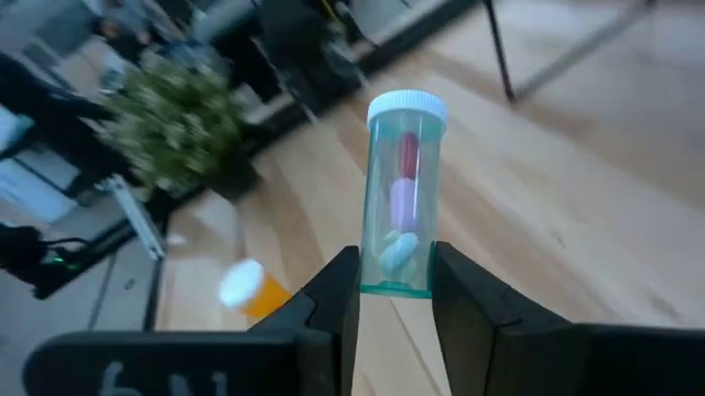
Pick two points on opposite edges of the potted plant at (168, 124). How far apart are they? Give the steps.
Physical span ≈ 15.9 cm
Opposite edges: (113, 120), (241, 130)
Apparent span = √((241 − 113)² + (130 − 120)²) = 128 px
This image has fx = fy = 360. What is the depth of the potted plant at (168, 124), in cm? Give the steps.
Distance from the camera = focal length × physical span ÷ apparent span = 360 × 15.9 ÷ 128 = 44.7 cm
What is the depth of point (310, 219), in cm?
43.9
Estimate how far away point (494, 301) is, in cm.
6.9
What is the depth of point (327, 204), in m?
0.444
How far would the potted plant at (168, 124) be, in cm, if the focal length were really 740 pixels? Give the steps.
Distance from the camera = focal length × physical span ÷ apparent span = 740 × 15.9 ÷ 128 = 91.9 cm
